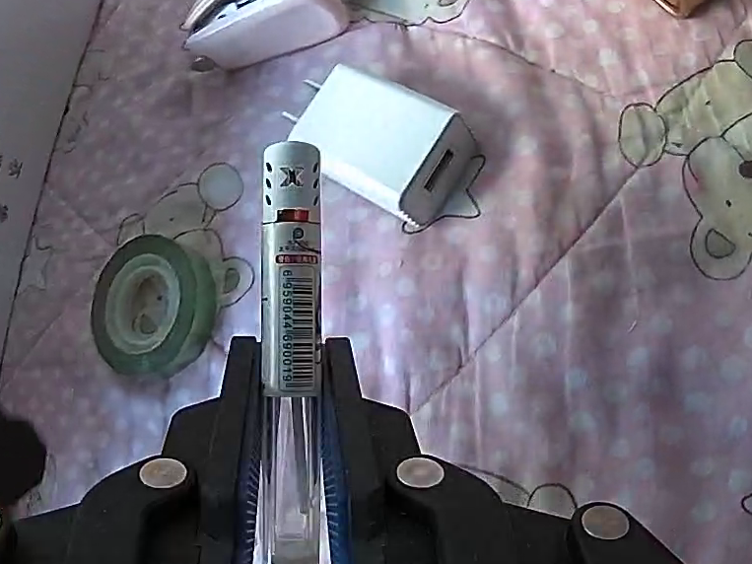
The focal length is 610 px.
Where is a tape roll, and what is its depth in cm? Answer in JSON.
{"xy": [152, 315], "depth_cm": 18.8}
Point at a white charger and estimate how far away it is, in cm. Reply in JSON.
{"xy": [387, 141], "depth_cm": 15.3}
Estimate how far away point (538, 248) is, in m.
0.14
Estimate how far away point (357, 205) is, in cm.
17.4
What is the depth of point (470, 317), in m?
0.14
